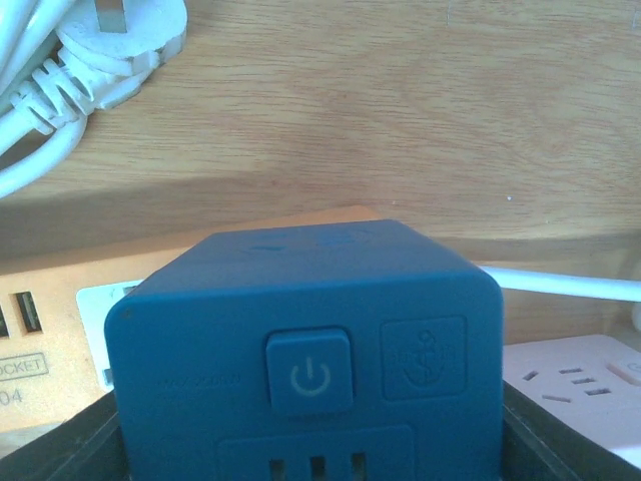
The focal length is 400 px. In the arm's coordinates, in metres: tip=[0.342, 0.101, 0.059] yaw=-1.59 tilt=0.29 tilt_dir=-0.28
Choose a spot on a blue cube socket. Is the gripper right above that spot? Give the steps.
Blue cube socket: pixel (300, 341)
Going straight down, the gripper lands at: (320, 377)
Offset right in the picture ≈ -0.004 m
Offset up in the picture ≈ 0.025 m
Picture right, in the arm's axes = (cos(yaw), sin(yaw)) = (cos(-1.59), sin(-1.59)) = (-0.019, -1.000)
Picture up, in the arm's axes = (-sin(yaw), cos(yaw)) = (1.000, -0.019)
Move = offset right · picture right + offset up · picture up = -0.004 · (-0.019, -1.000) + 0.025 · (1.000, -0.019) = (0.025, 0.004) m
New position = tip + move = (0.342, 0.101) + (0.025, 0.004) = (0.367, 0.105) m
Distance to move = √(0.025² + 0.004²) = 0.025 m
Lined up (within 0.02 m)? 0.025 ≥ 0.02, so no
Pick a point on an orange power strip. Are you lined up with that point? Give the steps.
Orange power strip: pixel (50, 321)
Going straight down, the gripper lands at: (320, 377)
Offset right in the picture ≈ -0.077 m
Offset up in the picture ≈ 0.007 m
Picture right, in the arm's axes = (cos(yaw), sin(yaw)) = (cos(-1.59), sin(-1.59)) = (-0.019, -1.000)
Picture up, in the arm's axes = (-sin(yaw), cos(yaw)) = (1.000, -0.019)
Move = offset right · picture right + offset up · picture up = -0.077 · (-0.019, -1.000) + 0.007 · (1.000, -0.019) = (0.008, 0.077) m
New position = tip + move = (0.342, 0.101) + (0.008, 0.077) = (0.350, 0.178) m
Distance to move = √(0.008² + 0.077²) = 0.077 m
Lined up (within 0.02 m)? 0.077 ≥ 0.02, so no
